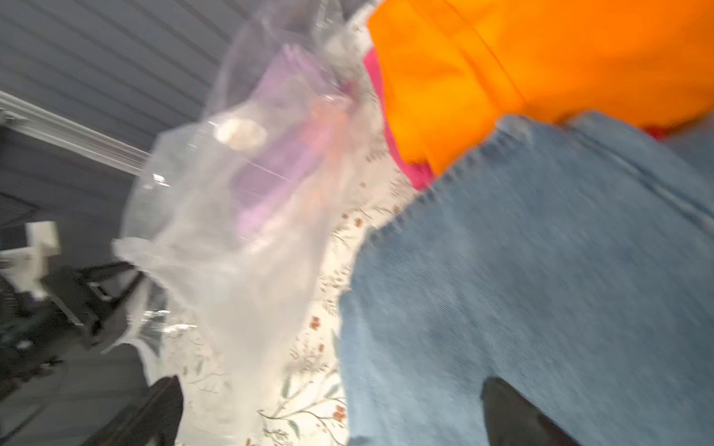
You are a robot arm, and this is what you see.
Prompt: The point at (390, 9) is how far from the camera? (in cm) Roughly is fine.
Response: 35 centimetres from the camera.

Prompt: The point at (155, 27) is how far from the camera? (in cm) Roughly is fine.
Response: 50 centimetres from the camera.

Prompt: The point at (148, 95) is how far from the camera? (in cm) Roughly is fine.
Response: 62 centimetres from the camera.

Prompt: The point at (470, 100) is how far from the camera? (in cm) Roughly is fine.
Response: 26 centimetres from the camera.

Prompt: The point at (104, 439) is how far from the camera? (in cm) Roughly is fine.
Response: 6 centimetres from the camera.

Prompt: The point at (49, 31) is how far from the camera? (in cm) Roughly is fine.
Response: 48 centimetres from the camera.

